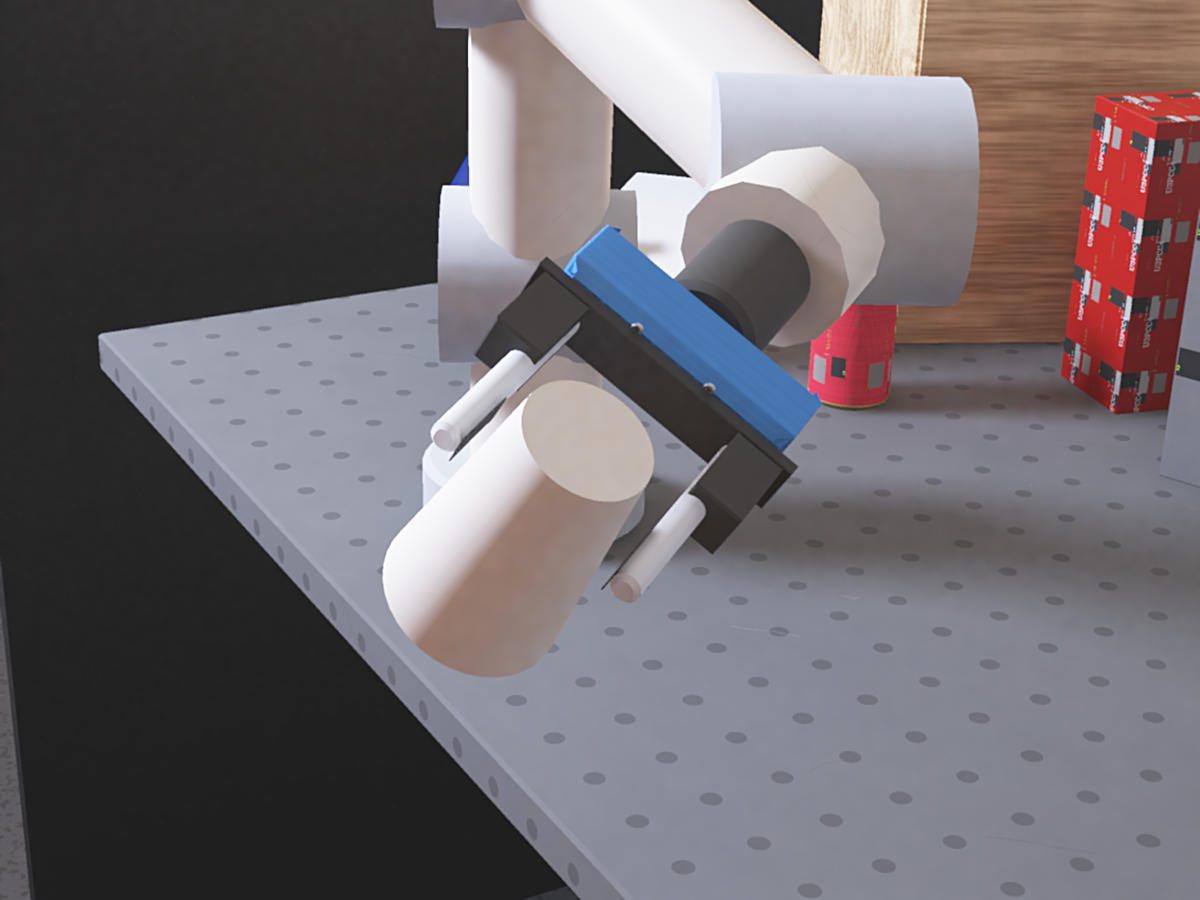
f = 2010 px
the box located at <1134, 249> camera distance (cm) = 126.9
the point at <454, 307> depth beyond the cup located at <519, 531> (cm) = 41.2
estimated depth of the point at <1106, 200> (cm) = 129.4
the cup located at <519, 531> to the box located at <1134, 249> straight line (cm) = 74.3
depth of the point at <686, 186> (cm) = 175.8
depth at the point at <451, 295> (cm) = 104.8
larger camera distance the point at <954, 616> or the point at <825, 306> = point at <954, 616>
